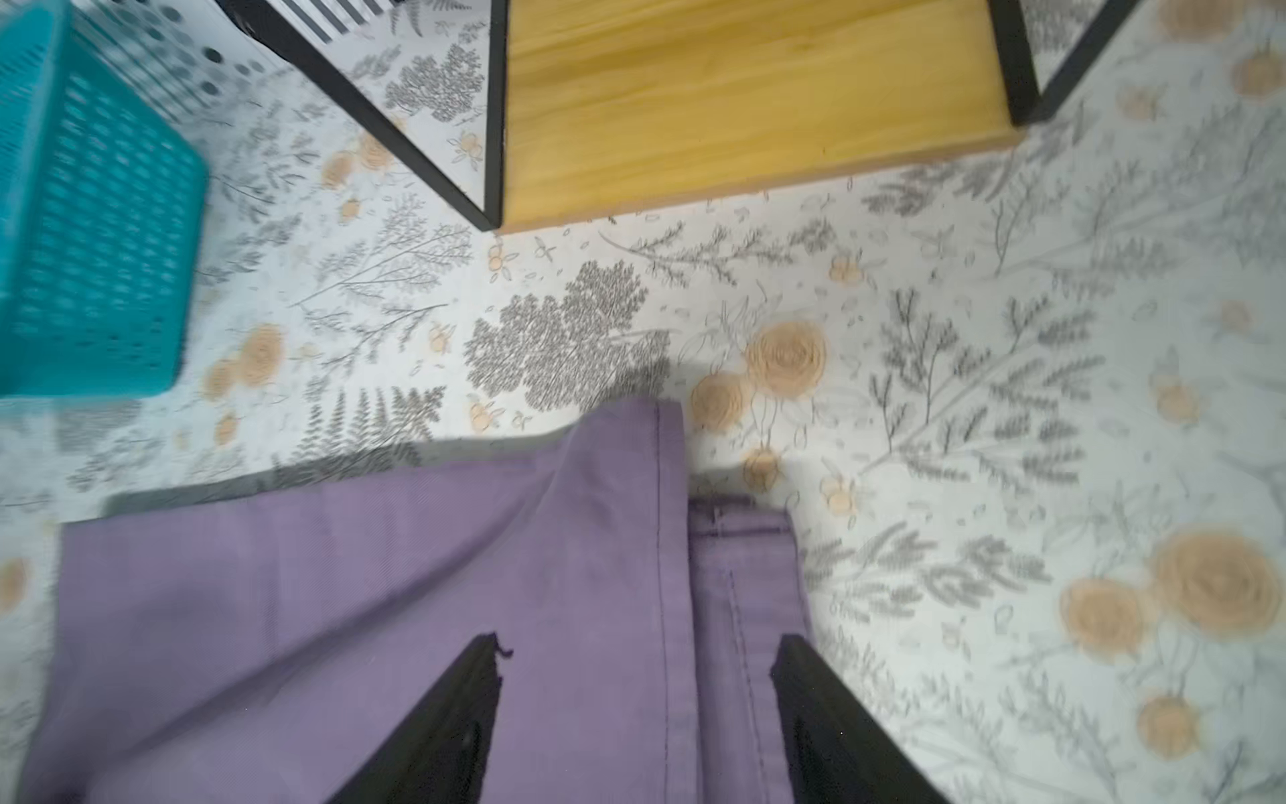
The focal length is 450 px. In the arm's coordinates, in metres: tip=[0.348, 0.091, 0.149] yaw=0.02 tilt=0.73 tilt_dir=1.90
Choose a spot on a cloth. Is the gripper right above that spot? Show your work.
Cloth: pixel (261, 624)
Spot straight below the gripper: (708, 580)
Gap right in the image ≈ -0.284 m
Gap up in the image ≈ -0.037 m
Image right, in the arm's axes = (cos(yaw), sin(yaw)) = (cos(0.02), sin(0.02)) = (1.000, 0.020)
Image up, in the arm's axes = (-sin(yaw), cos(yaw)) = (-0.020, 1.000)
Move = gap right × image right + gap up × image up = -0.284 × (1.000, 0.020) + (-0.037) × (-0.020, 1.000) = (-0.283, -0.043) m
Goal = tip + move = (0.348, 0.091) + (-0.283, -0.043) = (0.065, 0.048) m
Distance to move = √((-0.283)² + (-0.043)²) = 0.286 m
Lined up (within 0.02 m)? 0.286 ≥ 0.02, so no
